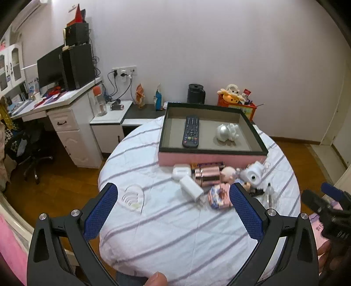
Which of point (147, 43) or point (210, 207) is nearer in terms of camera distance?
point (210, 207)

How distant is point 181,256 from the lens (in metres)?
0.171

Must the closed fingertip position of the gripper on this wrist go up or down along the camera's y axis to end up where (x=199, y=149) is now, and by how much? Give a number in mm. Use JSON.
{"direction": "up", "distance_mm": 24}

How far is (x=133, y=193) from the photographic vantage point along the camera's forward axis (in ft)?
0.863

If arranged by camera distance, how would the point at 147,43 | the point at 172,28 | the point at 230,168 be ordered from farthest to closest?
the point at 147,43
the point at 172,28
the point at 230,168

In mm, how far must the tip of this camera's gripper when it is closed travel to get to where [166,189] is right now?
158

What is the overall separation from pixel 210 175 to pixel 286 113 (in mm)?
1774

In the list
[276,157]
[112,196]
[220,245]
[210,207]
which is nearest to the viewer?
[112,196]

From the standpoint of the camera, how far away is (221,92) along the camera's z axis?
1012 millimetres

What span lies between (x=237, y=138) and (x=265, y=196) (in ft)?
0.628

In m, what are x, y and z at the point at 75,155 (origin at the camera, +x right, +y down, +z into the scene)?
(-0.900, 0.098, 1.030)

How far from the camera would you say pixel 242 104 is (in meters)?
1.077

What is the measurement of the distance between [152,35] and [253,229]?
1268mm

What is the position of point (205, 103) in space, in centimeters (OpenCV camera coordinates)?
(33.0, -40.9, 127.1)

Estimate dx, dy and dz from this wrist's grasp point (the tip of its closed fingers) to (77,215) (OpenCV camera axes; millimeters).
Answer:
(-57, 9, -71)

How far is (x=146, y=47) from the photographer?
92.8 centimetres

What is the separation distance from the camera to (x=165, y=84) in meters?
1.158

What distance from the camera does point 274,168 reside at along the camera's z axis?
0.311 meters

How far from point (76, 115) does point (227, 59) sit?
4.335 feet

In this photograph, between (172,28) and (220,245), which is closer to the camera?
(220,245)

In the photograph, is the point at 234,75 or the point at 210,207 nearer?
the point at 210,207

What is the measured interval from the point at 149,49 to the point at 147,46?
0.099 ft

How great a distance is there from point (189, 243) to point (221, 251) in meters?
0.062

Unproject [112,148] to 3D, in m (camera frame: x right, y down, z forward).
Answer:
(-0.562, 0.041, 1.188)

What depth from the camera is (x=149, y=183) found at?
287mm

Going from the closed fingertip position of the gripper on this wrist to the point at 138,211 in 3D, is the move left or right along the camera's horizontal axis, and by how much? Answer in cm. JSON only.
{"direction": "left", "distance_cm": 6.5}

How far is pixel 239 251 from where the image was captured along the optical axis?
6.54 inches
